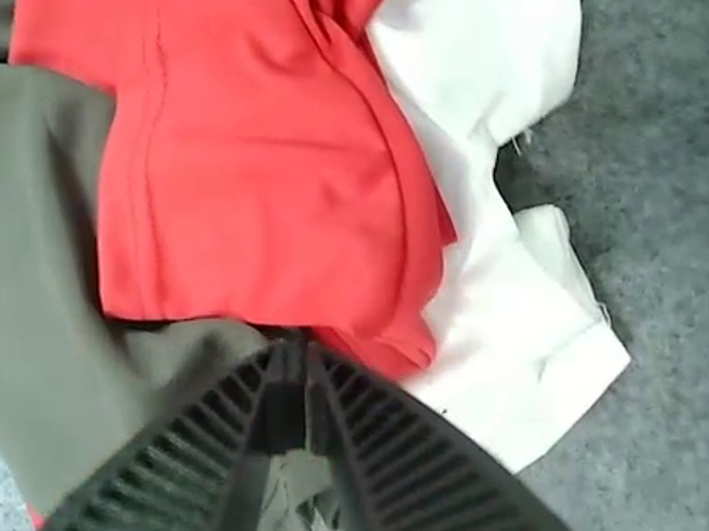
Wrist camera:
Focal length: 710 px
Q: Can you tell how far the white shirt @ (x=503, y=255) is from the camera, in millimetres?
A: 214mm
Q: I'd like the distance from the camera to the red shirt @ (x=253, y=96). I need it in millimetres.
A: 195mm
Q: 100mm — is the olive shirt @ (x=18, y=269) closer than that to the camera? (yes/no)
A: No
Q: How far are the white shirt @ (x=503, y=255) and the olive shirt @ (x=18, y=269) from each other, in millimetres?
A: 151mm
